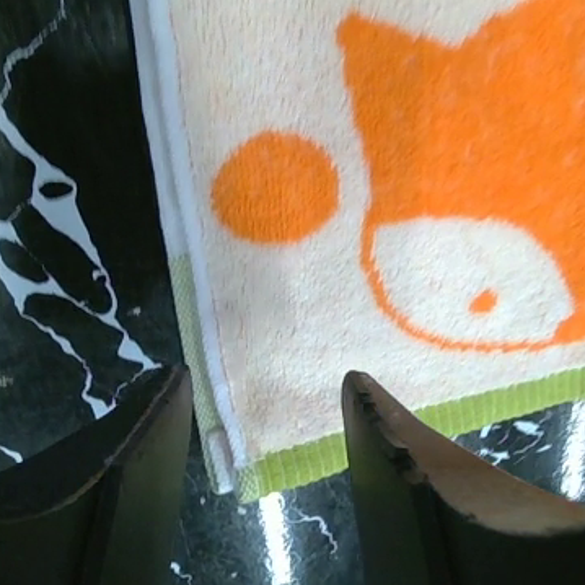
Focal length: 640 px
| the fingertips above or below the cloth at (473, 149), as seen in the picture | below |
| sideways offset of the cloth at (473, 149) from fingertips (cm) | right 5.4 |
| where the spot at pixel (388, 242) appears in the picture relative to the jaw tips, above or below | above |
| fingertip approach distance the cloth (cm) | 5.9 |
